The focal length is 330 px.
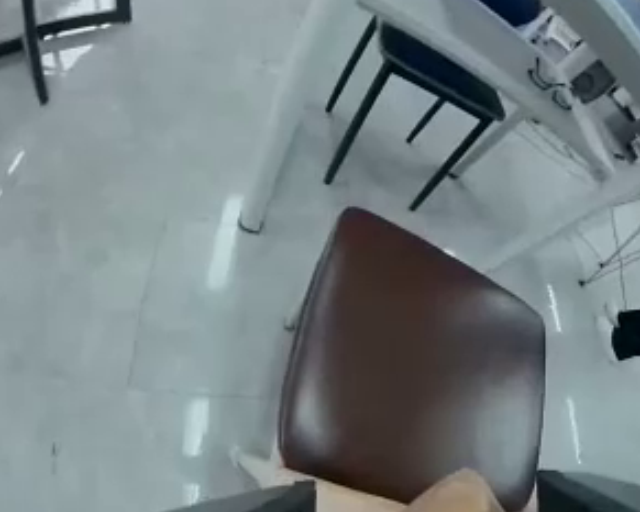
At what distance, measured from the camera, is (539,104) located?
1.687 ft

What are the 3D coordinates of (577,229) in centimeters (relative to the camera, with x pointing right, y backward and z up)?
(144.1, -154.6, 20.7)

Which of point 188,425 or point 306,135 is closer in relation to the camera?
point 188,425

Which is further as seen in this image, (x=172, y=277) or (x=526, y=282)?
(x=526, y=282)

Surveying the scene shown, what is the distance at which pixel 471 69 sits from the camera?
0.492 m

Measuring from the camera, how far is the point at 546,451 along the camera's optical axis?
807mm

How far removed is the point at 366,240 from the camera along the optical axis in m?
0.413

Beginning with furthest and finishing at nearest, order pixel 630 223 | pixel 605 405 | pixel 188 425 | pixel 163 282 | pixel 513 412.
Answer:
pixel 630 223, pixel 605 405, pixel 163 282, pixel 188 425, pixel 513 412

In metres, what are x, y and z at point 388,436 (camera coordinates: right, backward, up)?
(0.062, -0.304, -0.184)

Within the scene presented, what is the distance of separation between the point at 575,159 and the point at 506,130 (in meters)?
1.687

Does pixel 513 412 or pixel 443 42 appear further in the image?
pixel 443 42

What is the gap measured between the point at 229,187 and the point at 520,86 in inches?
27.79

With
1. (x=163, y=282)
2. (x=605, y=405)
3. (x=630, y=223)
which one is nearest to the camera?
(x=163, y=282)

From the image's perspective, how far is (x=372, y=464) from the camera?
0.936ft

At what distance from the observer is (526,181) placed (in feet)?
5.020

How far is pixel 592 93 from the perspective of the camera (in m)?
1.727

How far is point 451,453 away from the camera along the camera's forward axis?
0.311 meters

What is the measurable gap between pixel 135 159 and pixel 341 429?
2.784 feet

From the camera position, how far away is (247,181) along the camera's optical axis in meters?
0.927

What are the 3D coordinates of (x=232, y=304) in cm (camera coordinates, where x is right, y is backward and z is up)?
(-19.8, -76.2, -10.4)

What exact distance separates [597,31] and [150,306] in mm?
907

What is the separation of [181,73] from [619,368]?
2.210 meters

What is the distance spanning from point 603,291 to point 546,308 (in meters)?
0.684
